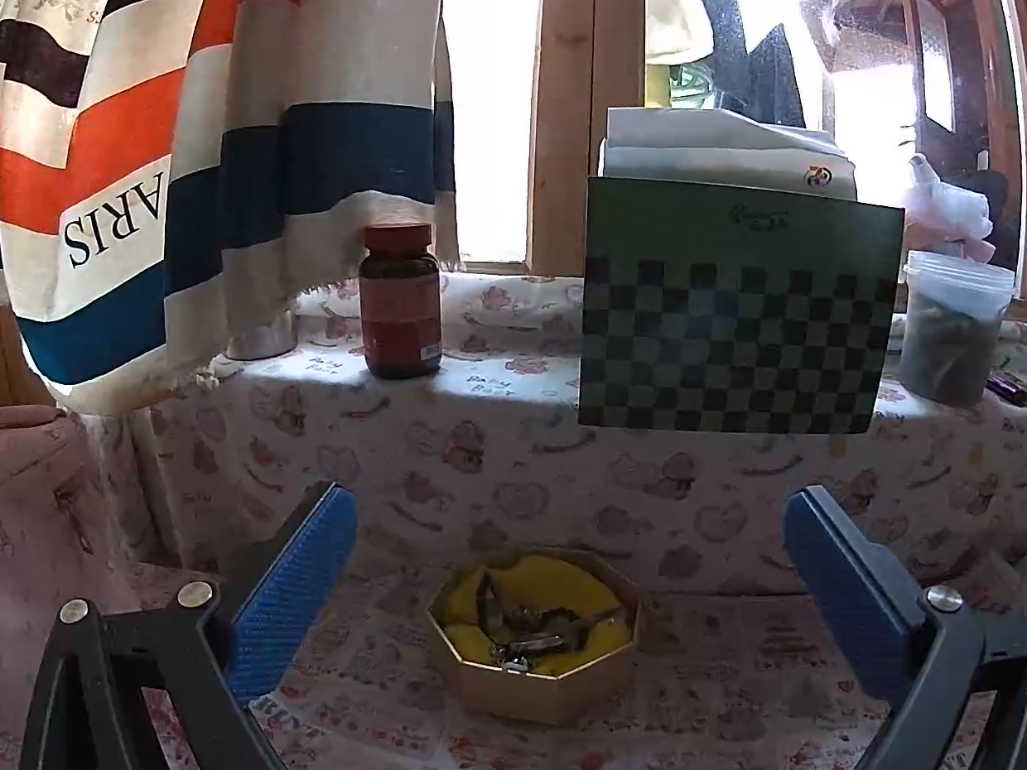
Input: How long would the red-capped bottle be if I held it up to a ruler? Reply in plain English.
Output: It measures roughly 0.104 m.
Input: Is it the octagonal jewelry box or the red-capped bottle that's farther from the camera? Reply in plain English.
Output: The red-capped bottle, I'd say.
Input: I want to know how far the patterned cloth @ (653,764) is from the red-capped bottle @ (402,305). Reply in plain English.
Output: About 0.308 m, straight-line.
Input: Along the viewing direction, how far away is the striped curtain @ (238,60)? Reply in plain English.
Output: The depth is 0.204 m.
